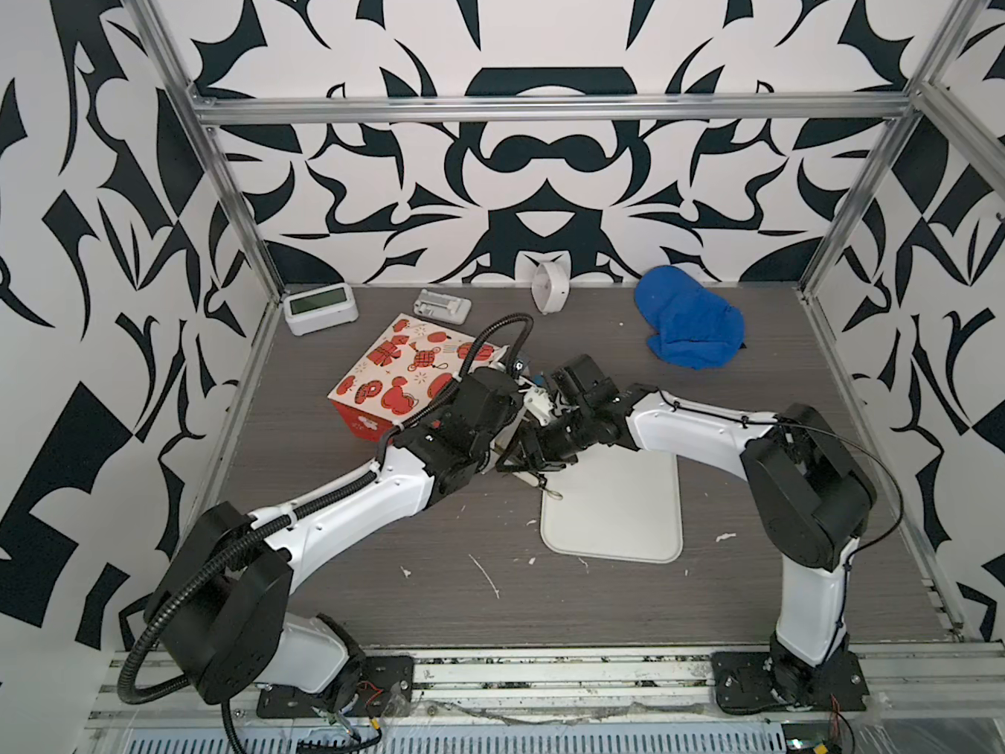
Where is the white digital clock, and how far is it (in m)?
(305, 312), 1.122 m
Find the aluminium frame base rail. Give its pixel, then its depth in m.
(972, 693), 0.745 m
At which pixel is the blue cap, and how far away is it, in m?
(695, 326), 1.147 m
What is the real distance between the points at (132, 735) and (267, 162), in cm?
89.4
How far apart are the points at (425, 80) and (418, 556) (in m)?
0.765
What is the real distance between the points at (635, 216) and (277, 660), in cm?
95.4
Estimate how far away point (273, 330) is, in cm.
119.4
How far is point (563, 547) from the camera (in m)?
0.862
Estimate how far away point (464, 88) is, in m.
0.945
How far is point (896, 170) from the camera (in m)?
1.020
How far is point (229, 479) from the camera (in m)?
0.957
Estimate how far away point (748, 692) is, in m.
0.740
